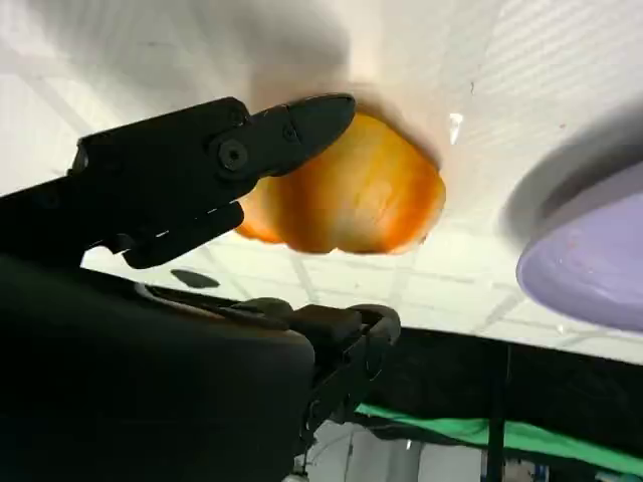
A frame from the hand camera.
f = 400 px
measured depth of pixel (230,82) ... 0.146 metres
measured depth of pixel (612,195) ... 0.123 metres
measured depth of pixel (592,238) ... 0.182 metres
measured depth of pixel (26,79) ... 0.169 metres
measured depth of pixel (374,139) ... 0.136 metres
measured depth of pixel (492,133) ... 0.141 metres
